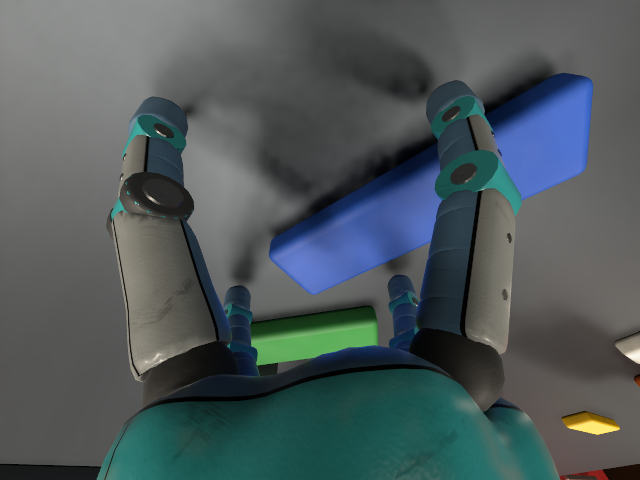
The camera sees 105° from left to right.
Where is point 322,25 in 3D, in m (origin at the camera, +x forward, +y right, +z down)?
(0.085, 0.001, -0.074)

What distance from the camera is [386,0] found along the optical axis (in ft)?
0.269

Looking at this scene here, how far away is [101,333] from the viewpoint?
0.198 metres

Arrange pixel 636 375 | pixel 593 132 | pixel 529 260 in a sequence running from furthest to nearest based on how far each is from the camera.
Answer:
pixel 636 375
pixel 529 260
pixel 593 132

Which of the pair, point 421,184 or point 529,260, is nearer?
point 421,184

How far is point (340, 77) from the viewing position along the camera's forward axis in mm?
95

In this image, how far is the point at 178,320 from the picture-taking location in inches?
1.73

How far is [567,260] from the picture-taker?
0.173 m

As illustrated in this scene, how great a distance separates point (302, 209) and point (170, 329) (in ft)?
0.318

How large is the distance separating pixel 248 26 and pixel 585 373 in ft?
1.645

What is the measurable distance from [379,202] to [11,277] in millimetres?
226

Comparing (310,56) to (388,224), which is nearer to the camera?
(310,56)

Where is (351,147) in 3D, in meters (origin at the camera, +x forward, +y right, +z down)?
(0.113, 0.014, -0.042)

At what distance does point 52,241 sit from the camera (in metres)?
0.137

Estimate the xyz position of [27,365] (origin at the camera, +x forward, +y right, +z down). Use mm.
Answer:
(224, -266, 114)

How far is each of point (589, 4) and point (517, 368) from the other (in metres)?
0.346

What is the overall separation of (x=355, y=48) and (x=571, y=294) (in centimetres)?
24.9

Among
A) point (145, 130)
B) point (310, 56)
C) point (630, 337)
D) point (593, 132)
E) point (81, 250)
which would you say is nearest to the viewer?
point (145, 130)

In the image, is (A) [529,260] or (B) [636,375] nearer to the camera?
(A) [529,260]

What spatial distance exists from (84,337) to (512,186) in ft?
0.955

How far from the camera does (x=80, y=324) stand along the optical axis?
0.619 feet

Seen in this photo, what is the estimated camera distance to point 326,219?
121 mm

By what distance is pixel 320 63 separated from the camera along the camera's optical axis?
92mm
